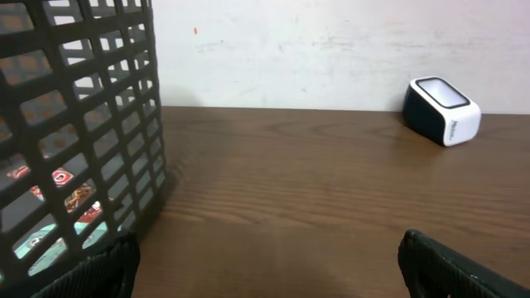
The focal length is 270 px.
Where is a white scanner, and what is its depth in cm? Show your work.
Pixel: (442, 111)
Endpoints: (406, 92), (477, 132)
Span in the image = sqrt((477 - 406)**2 + (132 - 92)**2) = 81 px
Real span ~ 14.0 cm
Distance from the camera = focal length * real span / span in the image = 270 * 14.0 / 81 = 46.7 cm
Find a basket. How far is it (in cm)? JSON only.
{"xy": [82, 132], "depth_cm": 18.6}
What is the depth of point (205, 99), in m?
0.628
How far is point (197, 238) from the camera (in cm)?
30.3
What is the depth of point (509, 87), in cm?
55.3
